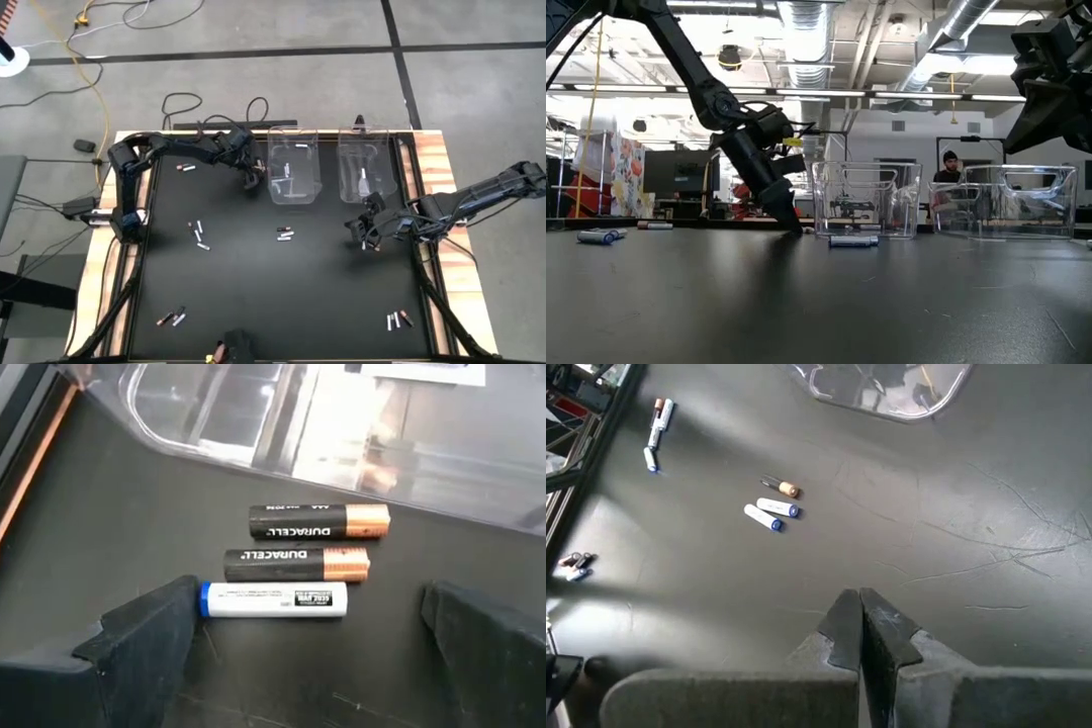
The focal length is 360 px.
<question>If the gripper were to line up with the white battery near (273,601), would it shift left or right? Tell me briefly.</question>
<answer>It's left for the white battery near (273,601).</answer>
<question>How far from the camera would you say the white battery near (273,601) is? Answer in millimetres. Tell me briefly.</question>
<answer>Approximately 101 millimetres.</answer>
